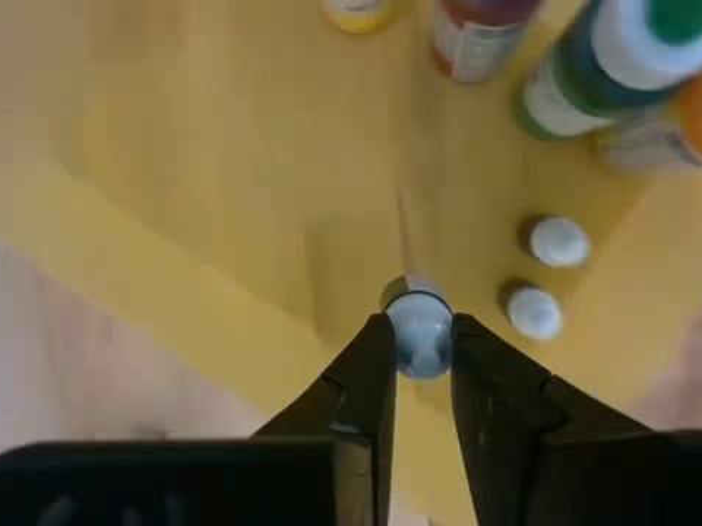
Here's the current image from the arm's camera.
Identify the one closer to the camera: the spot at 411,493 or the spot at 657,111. spot at 657,111
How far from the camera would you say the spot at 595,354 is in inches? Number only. 8.2
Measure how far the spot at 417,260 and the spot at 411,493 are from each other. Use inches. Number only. 4.5
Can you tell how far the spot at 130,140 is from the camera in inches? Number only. 8.8
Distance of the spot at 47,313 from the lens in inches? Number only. 9.4
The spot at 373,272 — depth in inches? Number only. 8.5
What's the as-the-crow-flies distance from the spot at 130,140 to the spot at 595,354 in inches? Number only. 9.2
